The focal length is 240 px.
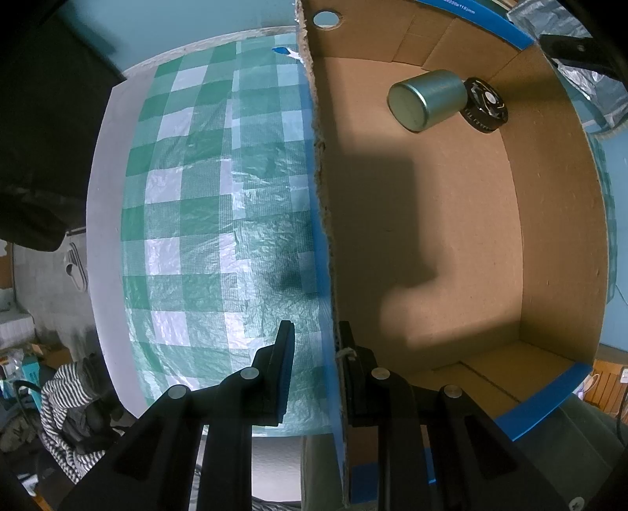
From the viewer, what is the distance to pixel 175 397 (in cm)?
6.2

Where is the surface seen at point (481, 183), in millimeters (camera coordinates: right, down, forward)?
(159, -76, 176)

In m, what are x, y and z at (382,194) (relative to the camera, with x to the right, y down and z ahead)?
(0.053, -0.052, 0.171)

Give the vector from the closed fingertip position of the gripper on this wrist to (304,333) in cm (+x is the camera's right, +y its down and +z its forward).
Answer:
(-0.6, 1.6, 4.2)

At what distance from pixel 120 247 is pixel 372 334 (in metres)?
0.226

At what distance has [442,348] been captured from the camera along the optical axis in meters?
0.179

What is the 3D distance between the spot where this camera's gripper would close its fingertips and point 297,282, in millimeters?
47

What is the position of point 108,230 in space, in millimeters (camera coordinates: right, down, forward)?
(-188, -31, 161)

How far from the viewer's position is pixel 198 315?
168 millimetres

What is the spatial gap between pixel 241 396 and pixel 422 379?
0.517 feet

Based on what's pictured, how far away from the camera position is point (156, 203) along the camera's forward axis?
163 millimetres

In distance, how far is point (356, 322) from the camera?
0.568 feet

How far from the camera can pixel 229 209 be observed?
167 mm

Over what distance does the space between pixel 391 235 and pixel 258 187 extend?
105mm

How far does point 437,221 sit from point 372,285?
7.5 cm

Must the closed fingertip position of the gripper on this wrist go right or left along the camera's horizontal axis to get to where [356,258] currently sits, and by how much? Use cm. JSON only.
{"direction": "right", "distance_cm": 3.2}

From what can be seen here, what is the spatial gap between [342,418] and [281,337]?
0.156 feet

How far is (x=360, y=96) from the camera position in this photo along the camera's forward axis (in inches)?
6.60

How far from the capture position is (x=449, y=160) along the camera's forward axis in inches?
6.83

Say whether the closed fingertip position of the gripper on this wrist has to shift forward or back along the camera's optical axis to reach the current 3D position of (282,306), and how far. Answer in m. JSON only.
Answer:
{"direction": "forward", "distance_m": 0.041}

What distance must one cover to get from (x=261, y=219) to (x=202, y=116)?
0.110 metres

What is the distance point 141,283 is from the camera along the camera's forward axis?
165mm
